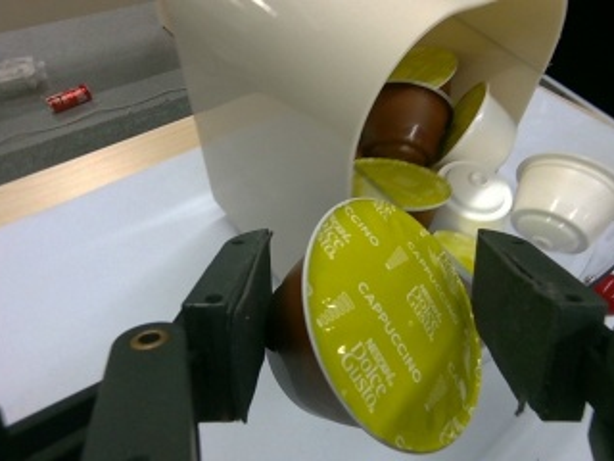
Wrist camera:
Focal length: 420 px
pixel column 398, row 379 distance to camera:
3 inches.
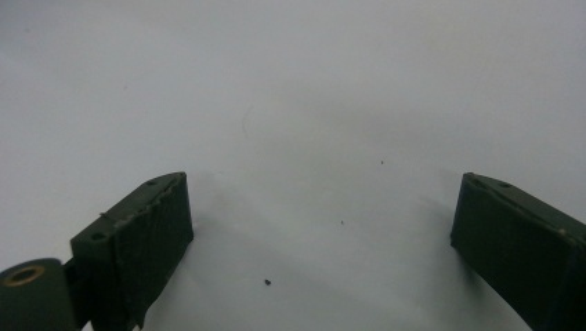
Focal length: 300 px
pixel column 205, row 40 distance to camera:
6 inches.
